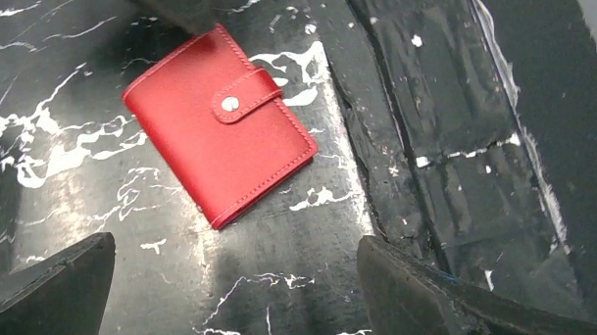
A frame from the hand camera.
- Please estimate how far the red card holder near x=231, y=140 lies ahead of the gripper tips along its pointing axis.
a. 201 millimetres
b. 27 millimetres
c. 53 millimetres
d. 103 millimetres
- d. 103 millimetres
- My fingers vs the red card holder: how far apart, left to right?
- 3 millimetres to the left
